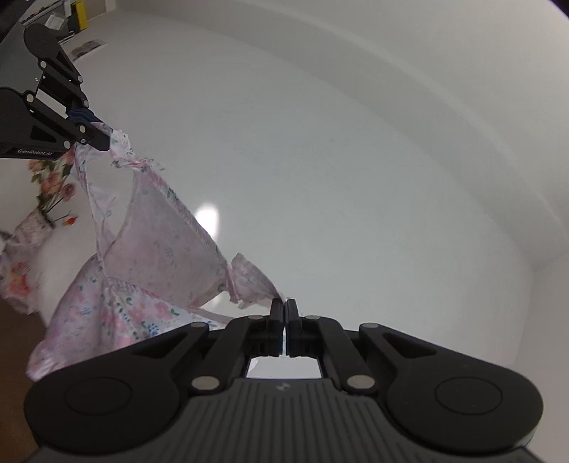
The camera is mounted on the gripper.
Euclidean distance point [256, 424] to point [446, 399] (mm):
43
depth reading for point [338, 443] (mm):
39
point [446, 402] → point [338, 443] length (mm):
28
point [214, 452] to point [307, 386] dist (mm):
28
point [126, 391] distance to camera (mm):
48
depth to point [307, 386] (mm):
57
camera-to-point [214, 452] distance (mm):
36
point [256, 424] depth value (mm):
44
